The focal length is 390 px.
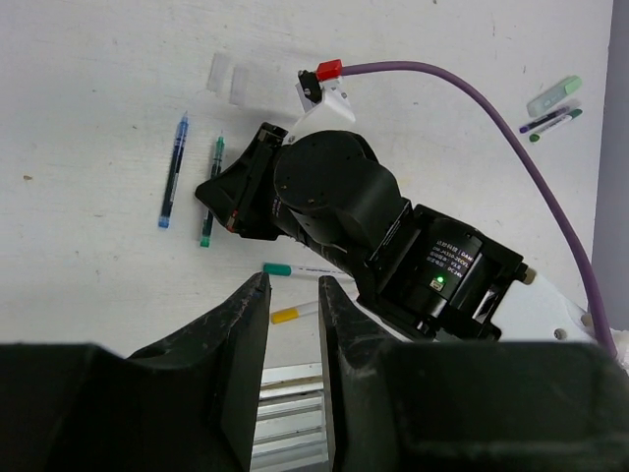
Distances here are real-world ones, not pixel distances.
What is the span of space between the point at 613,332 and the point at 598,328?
1.1 cm

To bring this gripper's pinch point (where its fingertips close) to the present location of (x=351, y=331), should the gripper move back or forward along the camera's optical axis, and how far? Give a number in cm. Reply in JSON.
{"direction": "back", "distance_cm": 6.1}

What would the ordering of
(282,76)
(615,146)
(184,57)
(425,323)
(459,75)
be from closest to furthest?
(425,323), (184,57), (282,76), (459,75), (615,146)

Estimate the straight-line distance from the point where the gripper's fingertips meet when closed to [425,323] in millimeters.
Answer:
126

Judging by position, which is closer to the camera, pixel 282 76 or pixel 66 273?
pixel 66 273

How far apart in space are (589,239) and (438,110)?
1.309 ft

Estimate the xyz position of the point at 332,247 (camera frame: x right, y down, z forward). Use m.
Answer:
(0.018, 0.005, 0.269)

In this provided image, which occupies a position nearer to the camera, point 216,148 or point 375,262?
point 375,262

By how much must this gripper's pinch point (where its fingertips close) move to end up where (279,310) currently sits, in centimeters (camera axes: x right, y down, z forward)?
(-2.8, 6.7, 31.2)

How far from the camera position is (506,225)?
599 millimetres

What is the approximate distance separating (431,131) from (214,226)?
1.058 ft

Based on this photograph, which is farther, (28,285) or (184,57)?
(184,57)

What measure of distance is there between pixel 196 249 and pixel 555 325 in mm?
331

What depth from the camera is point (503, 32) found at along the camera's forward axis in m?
0.568

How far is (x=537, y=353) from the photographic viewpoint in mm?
34

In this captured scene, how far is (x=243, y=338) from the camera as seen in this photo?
0.096m

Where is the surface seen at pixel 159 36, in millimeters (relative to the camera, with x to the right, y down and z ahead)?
(-149, -205, 387)

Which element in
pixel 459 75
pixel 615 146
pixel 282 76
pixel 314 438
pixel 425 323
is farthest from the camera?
pixel 615 146

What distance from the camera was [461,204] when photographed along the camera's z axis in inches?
22.06

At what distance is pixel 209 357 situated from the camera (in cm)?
7.0

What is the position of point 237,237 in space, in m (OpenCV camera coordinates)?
(-0.078, -0.003, 0.434)

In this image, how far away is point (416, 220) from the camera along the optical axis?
264mm

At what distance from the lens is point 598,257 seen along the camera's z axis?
2.348 ft

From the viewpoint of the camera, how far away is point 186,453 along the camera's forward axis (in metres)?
0.064

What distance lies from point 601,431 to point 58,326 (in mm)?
438

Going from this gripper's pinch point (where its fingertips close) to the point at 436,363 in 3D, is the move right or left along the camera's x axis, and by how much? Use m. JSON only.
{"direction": "right", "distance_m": 0.017}

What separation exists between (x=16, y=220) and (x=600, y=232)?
0.890 m
